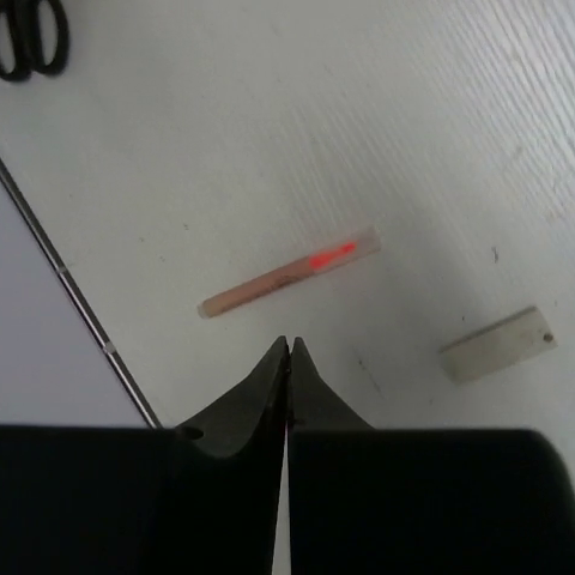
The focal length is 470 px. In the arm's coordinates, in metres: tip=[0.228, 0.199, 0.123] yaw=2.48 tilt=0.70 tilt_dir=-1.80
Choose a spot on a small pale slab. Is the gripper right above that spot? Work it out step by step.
Small pale slab: pixel (522, 336)
Going straight down, the gripper lands at: (370, 274)
Gap right in the image ≈ 0.078 m
Gap up in the image ≈ -0.023 m
Image right, in the arm's axes = (cos(yaw), sin(yaw)) = (cos(2.48), sin(2.48)) = (-0.789, 0.614)
Image up, in the arm's axes = (-sin(yaw), cos(yaw)) = (-0.614, -0.789)
Move = gap right * image right + gap up * image up = 0.078 * (-0.789, 0.614) + (-0.023) * (-0.614, -0.789) = (-0.047, 0.066) m
New position = tip + move = (0.228, 0.199) + (-0.047, 0.066) = (0.181, 0.265) m
Distance to move = sqrt((-0.047)^2 + 0.066^2) = 0.081 m
Lined up (within 0.02 m)? 0.081 >= 0.02, so no
